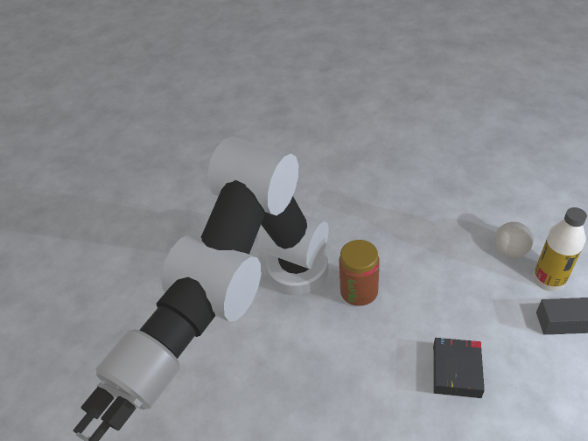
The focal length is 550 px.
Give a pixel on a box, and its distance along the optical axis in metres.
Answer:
(576, 315), 0.877 metres

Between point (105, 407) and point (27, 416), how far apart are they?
0.34 m

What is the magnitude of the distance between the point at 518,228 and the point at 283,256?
423 millimetres

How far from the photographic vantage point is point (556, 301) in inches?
35.35

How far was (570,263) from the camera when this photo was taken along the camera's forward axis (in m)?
0.90

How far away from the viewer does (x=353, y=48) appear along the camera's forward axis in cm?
155.6

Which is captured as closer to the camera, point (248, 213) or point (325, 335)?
point (248, 213)

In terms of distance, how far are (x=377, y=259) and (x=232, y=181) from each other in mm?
304

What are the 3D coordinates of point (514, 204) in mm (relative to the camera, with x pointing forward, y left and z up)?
(1106, -445, 33)

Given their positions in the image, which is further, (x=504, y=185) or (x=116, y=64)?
(x=116, y=64)

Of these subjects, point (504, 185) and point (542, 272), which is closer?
point (542, 272)

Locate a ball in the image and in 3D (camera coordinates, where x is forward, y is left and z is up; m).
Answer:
(514, 240), at (0.970, -0.391, -0.035)

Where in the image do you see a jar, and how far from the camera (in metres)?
[359,272], 0.901 metres

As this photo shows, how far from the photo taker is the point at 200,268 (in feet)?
2.22

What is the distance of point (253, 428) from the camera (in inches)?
33.18

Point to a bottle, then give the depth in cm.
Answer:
(561, 251), 88.4 cm

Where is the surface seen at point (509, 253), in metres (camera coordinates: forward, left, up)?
(0.983, -0.388, -0.059)

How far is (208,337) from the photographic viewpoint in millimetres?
959

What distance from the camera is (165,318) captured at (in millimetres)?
651

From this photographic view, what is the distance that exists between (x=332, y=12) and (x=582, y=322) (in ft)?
3.97

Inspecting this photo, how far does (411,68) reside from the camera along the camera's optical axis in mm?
1465
